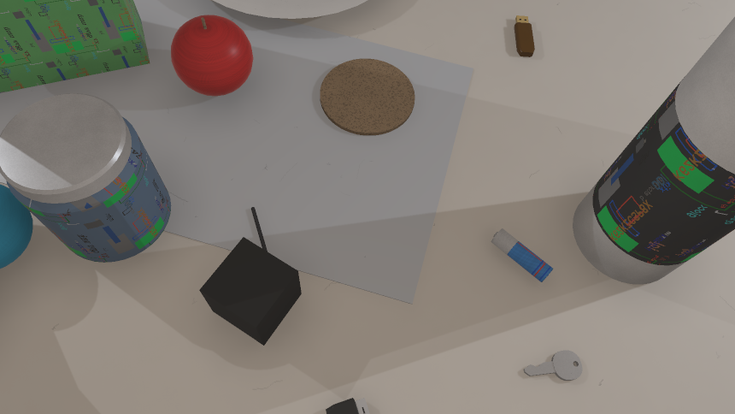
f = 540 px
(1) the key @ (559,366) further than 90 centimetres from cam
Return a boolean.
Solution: False
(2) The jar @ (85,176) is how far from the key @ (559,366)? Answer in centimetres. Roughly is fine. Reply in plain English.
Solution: They're about 34 centimetres apart.
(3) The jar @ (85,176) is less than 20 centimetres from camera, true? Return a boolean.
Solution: False
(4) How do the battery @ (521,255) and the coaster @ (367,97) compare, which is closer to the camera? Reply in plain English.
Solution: Pretty sure it's the battery.
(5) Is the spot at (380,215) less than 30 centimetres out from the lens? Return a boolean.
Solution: False
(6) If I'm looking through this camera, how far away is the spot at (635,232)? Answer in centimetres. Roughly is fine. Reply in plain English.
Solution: It's roughly 38 centimetres from the lens.
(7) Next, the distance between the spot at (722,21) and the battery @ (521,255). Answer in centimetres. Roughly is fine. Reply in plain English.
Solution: Around 39 centimetres, point to point.
